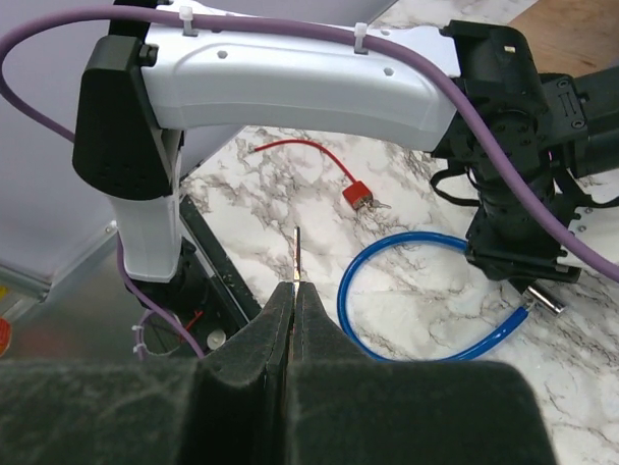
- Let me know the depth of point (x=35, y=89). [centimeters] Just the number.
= 58.5
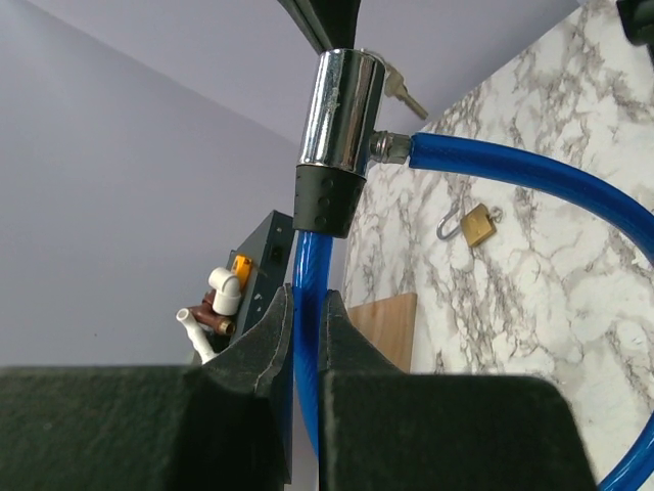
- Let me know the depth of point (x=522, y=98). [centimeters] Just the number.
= 72.1
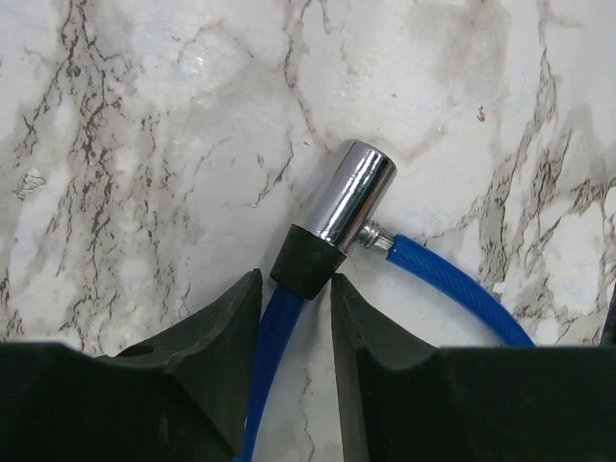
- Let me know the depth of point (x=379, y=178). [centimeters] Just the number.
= 14.4
